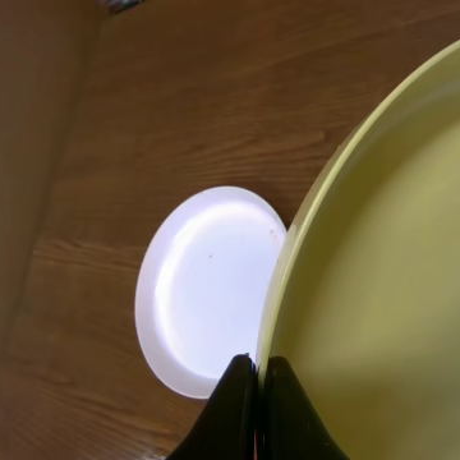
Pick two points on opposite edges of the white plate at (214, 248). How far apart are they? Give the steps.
True span ≈ 18.5 cm
Opposite edges: (177, 392), (229, 186)
Span in pixels = √((229 − 177)² + (392 − 186)²) = 212 px
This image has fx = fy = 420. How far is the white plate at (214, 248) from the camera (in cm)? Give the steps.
Distance from the camera = focal length × true span / span in pixels = 420 × 18.5 / 212 = 36.7 cm
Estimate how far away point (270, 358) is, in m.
0.090
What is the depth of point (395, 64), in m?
0.338
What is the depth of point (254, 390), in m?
0.083
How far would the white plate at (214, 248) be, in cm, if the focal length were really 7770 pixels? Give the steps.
Distance from the camera = focal length × true span / span in pixels = 7770 × 18.5 / 212 = 678.0 cm
